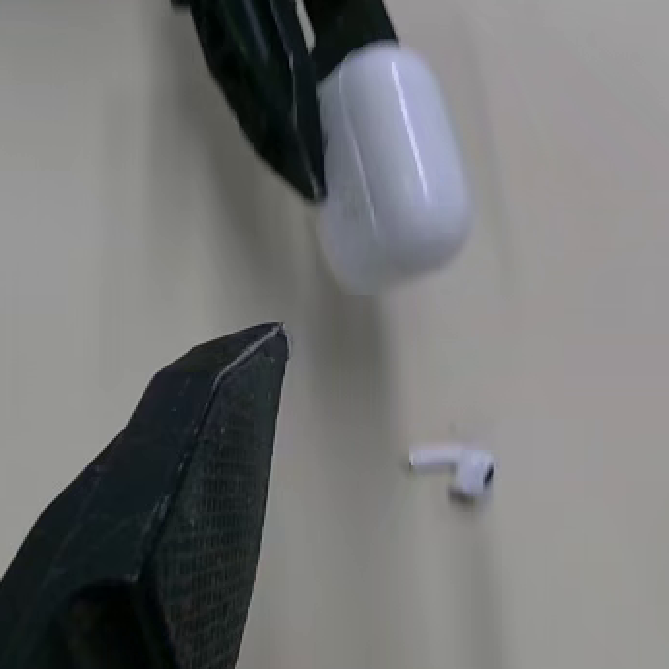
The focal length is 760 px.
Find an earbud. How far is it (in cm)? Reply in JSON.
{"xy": [456, 470], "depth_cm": 25.0}
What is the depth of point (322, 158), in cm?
17.4
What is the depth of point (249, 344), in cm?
9.0
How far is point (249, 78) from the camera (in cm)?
17.3
